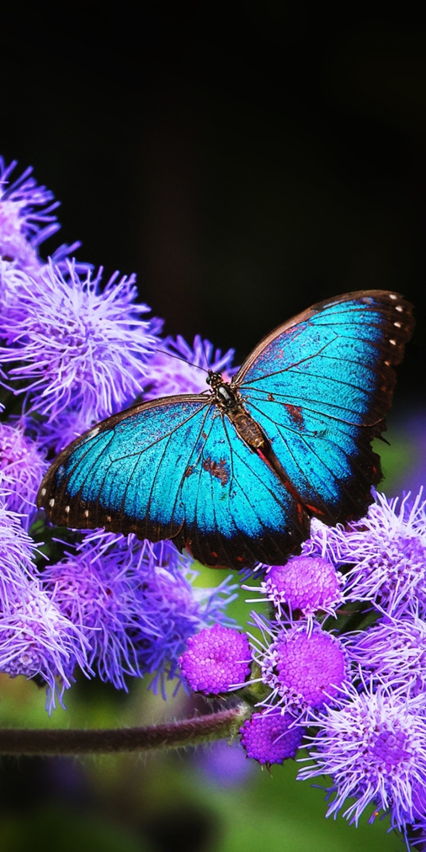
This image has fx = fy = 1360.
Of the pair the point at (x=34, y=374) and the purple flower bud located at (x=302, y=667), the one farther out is the point at (x=34, y=374).
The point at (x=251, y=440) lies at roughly three hundred sixty-three millimetres from the camera.
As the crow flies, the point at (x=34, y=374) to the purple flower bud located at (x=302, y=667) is one hundred twenty-one millimetres.
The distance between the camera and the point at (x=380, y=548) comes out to three hundred sixty-nine millimetres.
